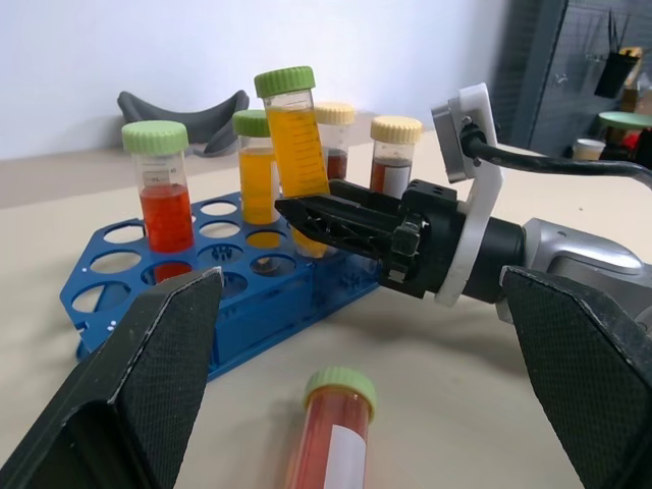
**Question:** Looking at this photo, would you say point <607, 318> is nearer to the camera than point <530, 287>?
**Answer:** Yes.

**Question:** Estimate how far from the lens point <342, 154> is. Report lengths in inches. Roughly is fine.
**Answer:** 13

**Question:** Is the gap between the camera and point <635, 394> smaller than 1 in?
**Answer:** No.

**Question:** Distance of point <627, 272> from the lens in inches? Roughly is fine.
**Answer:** 7

